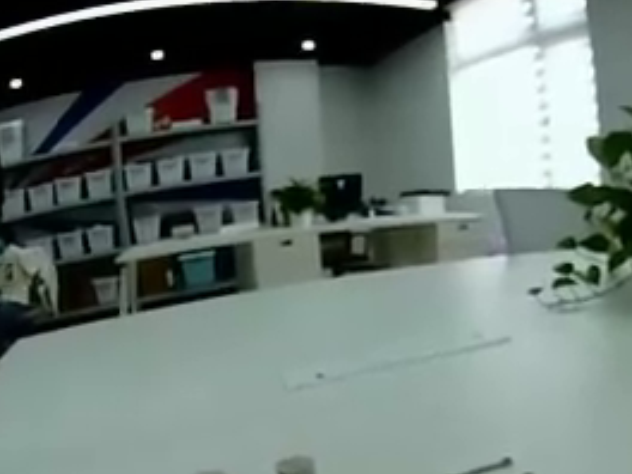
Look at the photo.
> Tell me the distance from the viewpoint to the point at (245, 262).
The point at (245, 262) is at a depth of 3.36 m.
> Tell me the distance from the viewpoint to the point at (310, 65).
The point at (310, 65) is at a depth of 5.79 m.
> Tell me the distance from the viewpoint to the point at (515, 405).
The point at (515, 405) is at a depth of 0.41 m.
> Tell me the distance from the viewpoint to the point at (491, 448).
The point at (491, 448) is at a depth of 0.34 m.
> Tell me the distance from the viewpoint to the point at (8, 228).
The point at (8, 228) is at a depth of 4.81 m.
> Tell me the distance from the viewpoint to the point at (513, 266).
The point at (513, 266) is at a depth of 1.17 m.
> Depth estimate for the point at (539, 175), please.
The image puts the point at (539, 175) at a depth of 3.53 m.
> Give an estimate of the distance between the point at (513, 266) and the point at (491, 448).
The point at (491, 448) lies at a distance from the point at (513, 266) of about 0.90 m.
